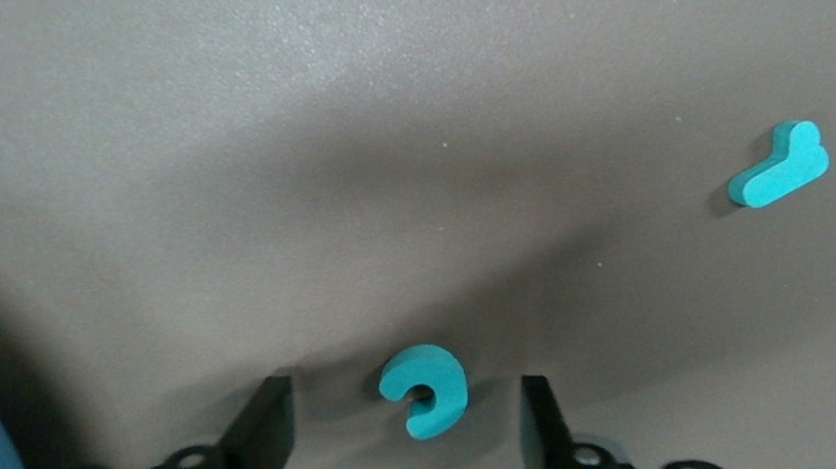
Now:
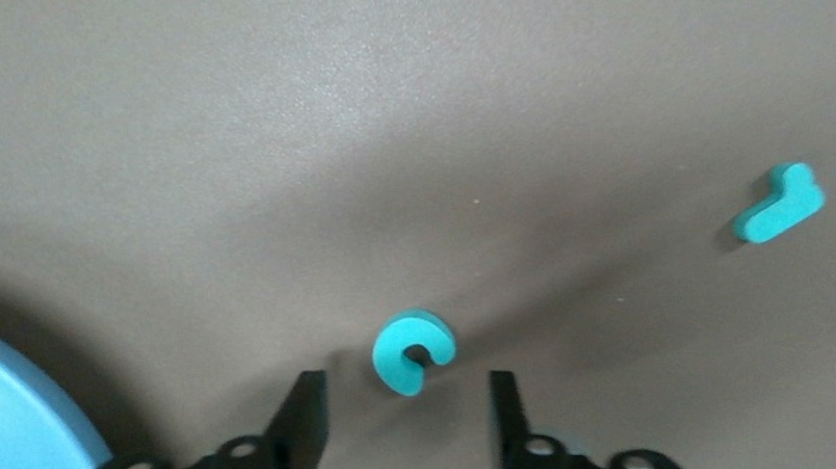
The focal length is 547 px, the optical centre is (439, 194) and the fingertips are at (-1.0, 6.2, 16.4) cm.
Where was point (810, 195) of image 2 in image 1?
[814, 158]
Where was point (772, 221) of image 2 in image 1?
[772, 184]
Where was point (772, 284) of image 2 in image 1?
[766, 253]
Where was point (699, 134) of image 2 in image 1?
[698, 82]
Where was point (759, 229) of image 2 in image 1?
[758, 192]
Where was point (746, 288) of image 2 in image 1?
[739, 257]
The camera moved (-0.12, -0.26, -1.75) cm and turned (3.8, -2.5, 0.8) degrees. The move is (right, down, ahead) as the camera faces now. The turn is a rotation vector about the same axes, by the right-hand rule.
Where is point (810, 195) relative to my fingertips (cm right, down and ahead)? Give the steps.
In image 1: (814, 158)
Lens distortion: small
With the camera's turn undone = (814, 158) rotated by (-3.8, 2.5, -0.8) degrees = (849, 188)
Parallax in x = 849 - 810 = 39 px
Pixels from centre = 849 - 439 = 410 px
Depth = (focal length * move right - pixels from centre * move ahead) / parallax = (547 * (-0.12) - 410 * (-1.75)) / 39 = (-65.64 - (-717.5)) / 39 = 651.86 / 39 = 16.7 cm
Right of the camera = (x - centre x) * depth / focal length = (810 - 439) * 16.7 / 547 = 11.3 cm
Down from the camera = (y - centre y) * depth / focal length = (195 - 194) * 16.7 / 547 = 0.0 cm
From the fingertips = (right, down, depth) - fingertips = (11.3, 0.0, 16.7) - (-1.0, 6.2, 16.4) = (12.3, -6.2, 0.3) cm
Between the fingers? no
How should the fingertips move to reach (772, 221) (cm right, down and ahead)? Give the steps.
In image 1: (772, 184)
Lens distortion: small
With the camera's turn undone = (772, 184) rotated by (-3.8, 2.5, -0.8) degrees = (806, 216)
Parallax in x = 806 - 772 = 34 px
Pixels from centre = 806 - 439 = 367 px
Depth = (focal length * move right - pixels from centre * move ahead) / parallax = (547 * (-0.12) - 367 * (-1.75)) / 34 = (-65.64 - (-642.25)) / 34 = 576.61 / 34 = 17.0 cm
Right of the camera = (x - centre x) * depth / focal length = (772 - 439) * 17.0 / 547 = 10.3 cm
Down from the camera = (y - centre y) * depth / focal length = (221 - 194) * 17.0 / 547 = 0.8 cm
From the fingertips = (right, down, depth) - fingertips = (10.3, 0.8, 17.0) - (-1.0, 6.2, 16.4) = (11.3, -5.4, 0.6) cm
Between the fingers? no
